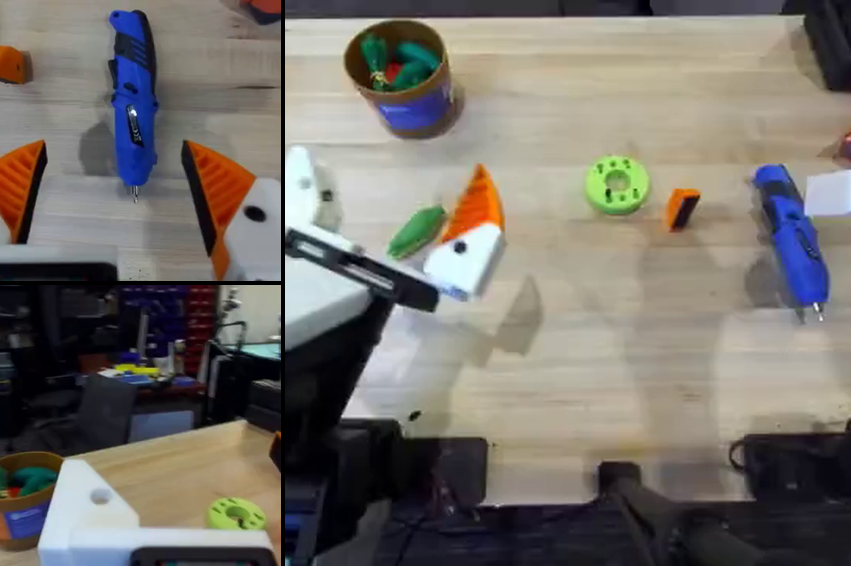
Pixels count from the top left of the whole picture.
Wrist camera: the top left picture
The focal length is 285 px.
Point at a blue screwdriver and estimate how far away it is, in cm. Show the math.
Pixel: (133, 98)
Edge pixels: (111, 99), (155, 97)
Size in the image = sqrt((155 - 111)^2 + (99 - 97)^2) = 44 px
Actual size: about 5.0 cm
Distance from the camera = focal length * actual size / size in the image = 285 * 5.0 / 44 = 32.4 cm
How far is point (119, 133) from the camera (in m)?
0.329
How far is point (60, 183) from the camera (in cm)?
37.5
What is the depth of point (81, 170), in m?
0.372
